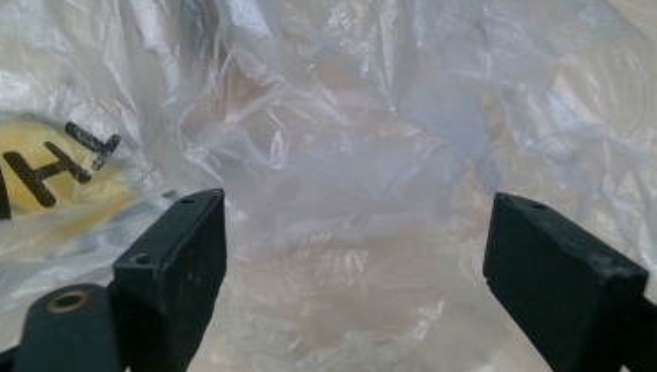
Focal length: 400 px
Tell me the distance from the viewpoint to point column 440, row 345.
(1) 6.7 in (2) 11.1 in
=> 1
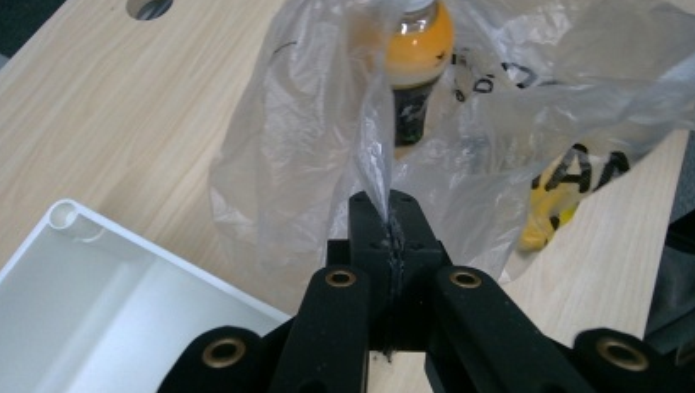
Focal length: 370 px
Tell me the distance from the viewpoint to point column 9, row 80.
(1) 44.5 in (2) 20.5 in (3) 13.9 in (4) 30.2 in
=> 3
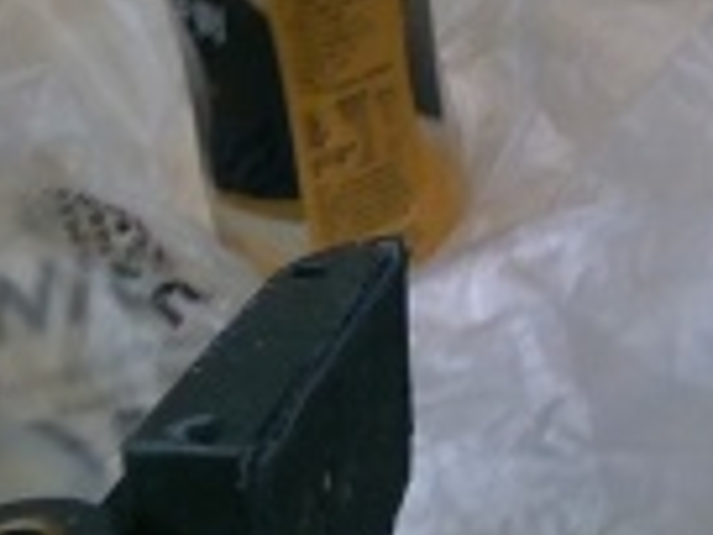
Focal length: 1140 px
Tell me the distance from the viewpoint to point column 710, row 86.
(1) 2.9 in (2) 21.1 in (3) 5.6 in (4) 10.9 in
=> 4
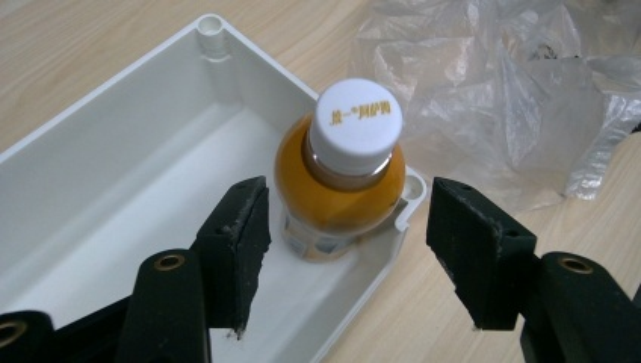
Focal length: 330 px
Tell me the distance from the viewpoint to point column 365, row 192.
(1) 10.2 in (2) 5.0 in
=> 2
